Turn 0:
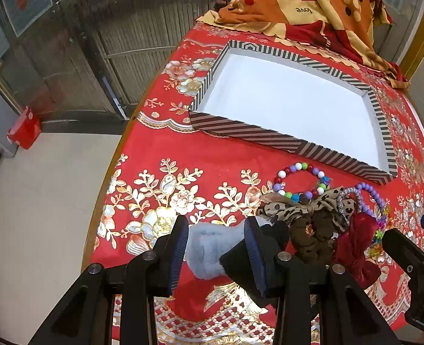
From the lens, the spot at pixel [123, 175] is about 0.220 metres away.
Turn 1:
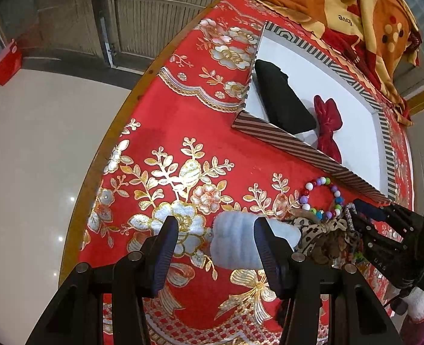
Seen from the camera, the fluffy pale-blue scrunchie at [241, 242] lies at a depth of 0.135 metres.
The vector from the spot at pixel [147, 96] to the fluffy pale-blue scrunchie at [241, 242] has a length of 0.164 metres.
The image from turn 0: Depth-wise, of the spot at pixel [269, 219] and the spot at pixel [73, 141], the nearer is the spot at pixel [269, 219].
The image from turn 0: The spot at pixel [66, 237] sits 0.948 metres from the camera.
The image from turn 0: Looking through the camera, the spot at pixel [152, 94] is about 0.273 metres away.
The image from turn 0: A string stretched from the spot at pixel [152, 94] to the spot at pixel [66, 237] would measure 1.278 metres.
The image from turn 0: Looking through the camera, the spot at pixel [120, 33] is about 0.675 metres away.
